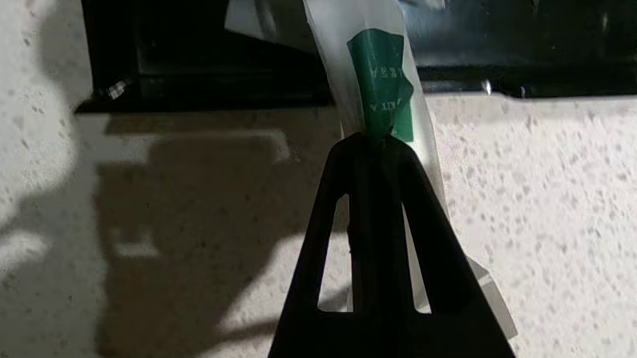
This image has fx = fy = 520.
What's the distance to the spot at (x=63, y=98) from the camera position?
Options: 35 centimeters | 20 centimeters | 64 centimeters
20 centimeters
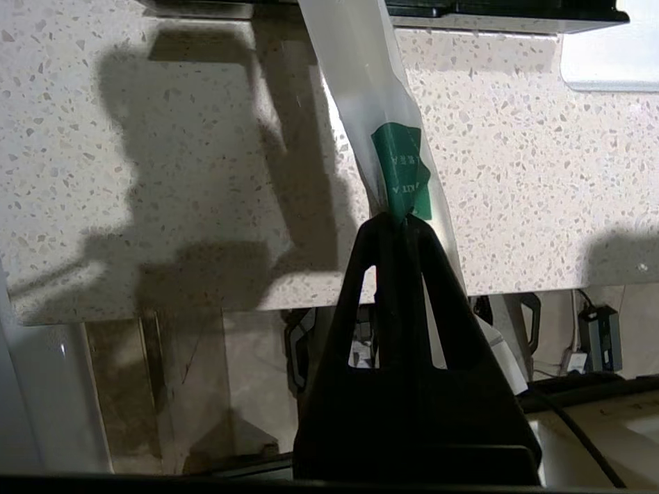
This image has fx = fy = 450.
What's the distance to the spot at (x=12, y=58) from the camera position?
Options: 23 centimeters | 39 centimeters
23 centimeters
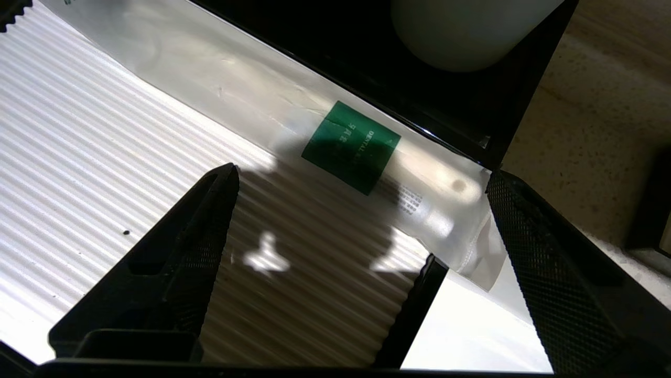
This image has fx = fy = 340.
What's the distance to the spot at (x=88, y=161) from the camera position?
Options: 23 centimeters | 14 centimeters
14 centimeters
